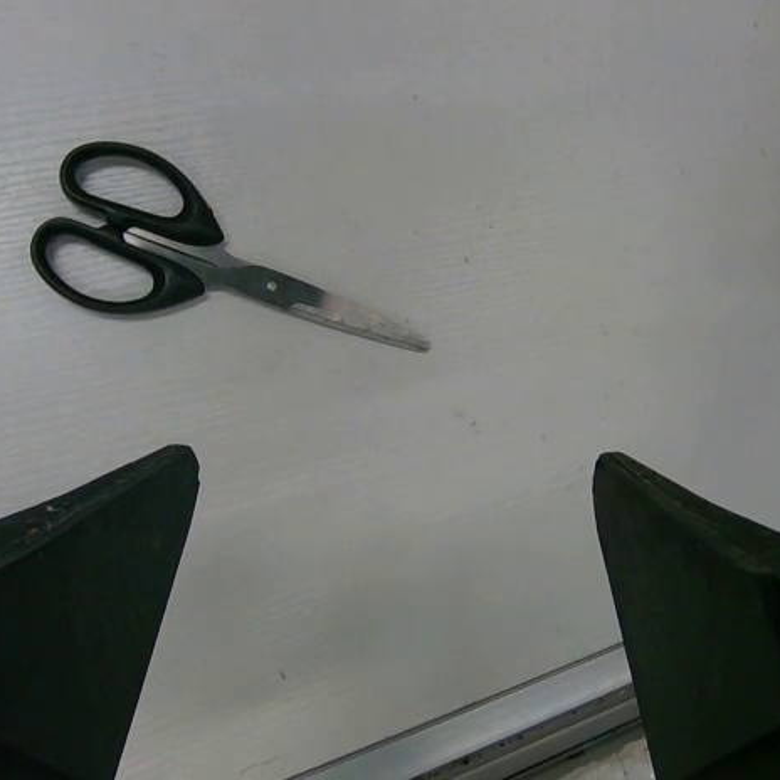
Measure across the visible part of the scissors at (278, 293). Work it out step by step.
Actual span ≈ 13.5 cm
Opposite edges: (106, 225), (425, 351)
Span in the image = √((425 − 106)² + (351 − 225)²) = 343 px
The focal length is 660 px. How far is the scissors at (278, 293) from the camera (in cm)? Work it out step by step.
Distance from the camera = focal length × actual span ÷ span in the image = 660 × 13.5 ÷ 343 = 26.0 cm
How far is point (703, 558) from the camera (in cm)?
9.2
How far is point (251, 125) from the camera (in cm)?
26.7
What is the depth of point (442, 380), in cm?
29.0
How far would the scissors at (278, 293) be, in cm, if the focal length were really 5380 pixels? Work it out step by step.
Distance from the camera = focal length × actual span ÷ span in the image = 5380 × 13.5 ÷ 343 = 211.7 cm
